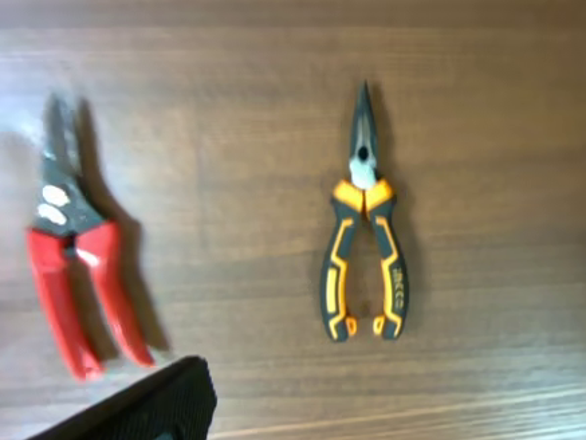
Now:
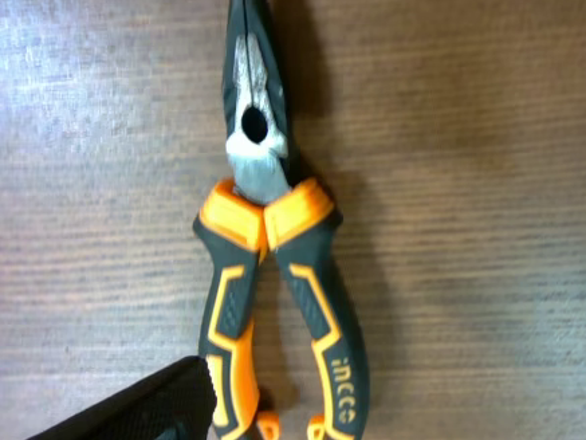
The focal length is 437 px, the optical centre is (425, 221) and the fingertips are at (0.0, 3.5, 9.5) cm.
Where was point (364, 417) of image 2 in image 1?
[407, 308]
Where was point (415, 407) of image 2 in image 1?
[432, 316]
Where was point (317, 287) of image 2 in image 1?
[387, 230]
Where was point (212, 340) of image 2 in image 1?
[332, 259]
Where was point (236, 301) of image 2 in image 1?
[346, 238]
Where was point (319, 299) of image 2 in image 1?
[388, 236]
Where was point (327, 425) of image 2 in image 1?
[387, 311]
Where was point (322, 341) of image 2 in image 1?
[388, 259]
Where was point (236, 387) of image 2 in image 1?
[341, 289]
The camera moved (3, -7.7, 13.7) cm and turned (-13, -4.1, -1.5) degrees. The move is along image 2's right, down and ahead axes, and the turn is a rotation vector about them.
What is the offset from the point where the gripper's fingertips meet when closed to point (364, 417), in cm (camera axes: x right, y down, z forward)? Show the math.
Same point in image 1: (407, 308)
Lens distortion: small
Corrected for the turn = (407, 308) rotated by (13, 4.1, 1.5) degrees = (438, 208)
Parallax in y = 208 - 417 = -209 px
Pixels from centre = 208 - 221 = -13 px
Depth = (focal length * move down - pixels from centre * move ahead) / parallax = (437 * (-7.7) - (-13) * 13.7) / (-209) = (-3364.9 - (-178.1)) / (-209) = -3186.8 / (-209) = 15.2 cm
Right of the camera = (x - centre x) * depth / focal length = (364 - 425) * 15.2 / 437 = -2.1 cm
Down from the camera = (y - centre y) * depth / focal length = (417 - 221) * 15.2 / 437 = 6.8 cm
From the fingertips = (right, down, depth) - fingertips = (-2.1, 6.8, 15.2) - (0.0, 3.5, 9.5) = (-2.1, 3.3, 5.7) cm
Between the fingers? no
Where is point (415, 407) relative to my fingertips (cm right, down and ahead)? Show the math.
Same point in image 1: (432, 316)
Lens distortion: small
Corrected for the turn = (432, 316) rotated by (13, 4.1, 1.5) degrees = (462, 216)
Parallax in y = 216 - 407 = -191 px
Pixels from centre = 216 - 221 = -5 px
Depth = (focal length * move down - pixels from centre * move ahead) / parallax = (437 * (-7.7) - (-5) * 13.7) / (-191) = (-3364.9 - (-68.5)) / (-191) = -3296.4 / (-191) = 17.3 cm
Right of the camera = (x - centre x) * depth / focal length = (415 - 425) * 17.3 / 437 = -0.4 cm
Down from the camera = (y - centre y) * depth / focal length = (407 - 221) * 17.3 / 437 = 7.4 cm
From the fingertips = (right, down, depth) - fingertips = (-0.4, 7.4, 17.3) - (0.0, 3.5, 9.5) = (-0.4, 3.9, 7.8) cm
Between the fingers? no
